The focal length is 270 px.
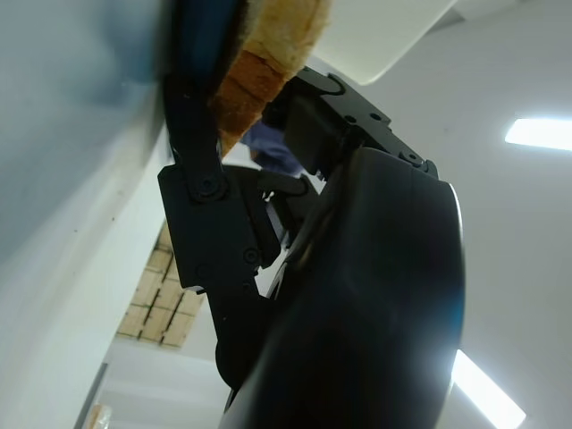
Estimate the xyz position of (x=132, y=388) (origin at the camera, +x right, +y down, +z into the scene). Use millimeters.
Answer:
(-1775, 2155, 3243)

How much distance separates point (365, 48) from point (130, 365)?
4.045 m

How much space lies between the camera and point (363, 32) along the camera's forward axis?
264mm

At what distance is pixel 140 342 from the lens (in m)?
3.221

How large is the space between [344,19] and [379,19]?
3.2 centimetres

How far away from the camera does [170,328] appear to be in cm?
309.8

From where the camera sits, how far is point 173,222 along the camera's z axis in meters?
0.076

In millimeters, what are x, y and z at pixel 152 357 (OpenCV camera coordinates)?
(-1540, 1780, 3270)

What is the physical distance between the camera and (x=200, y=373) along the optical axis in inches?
132.65

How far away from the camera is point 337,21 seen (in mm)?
258

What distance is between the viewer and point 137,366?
3241 millimetres

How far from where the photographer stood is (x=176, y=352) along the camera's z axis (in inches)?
131.17

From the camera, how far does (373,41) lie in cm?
27.0

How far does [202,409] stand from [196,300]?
1.570 metres

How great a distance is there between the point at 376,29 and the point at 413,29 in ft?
0.111

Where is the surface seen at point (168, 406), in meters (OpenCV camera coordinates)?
(-1.373, 2.430, 3.325)
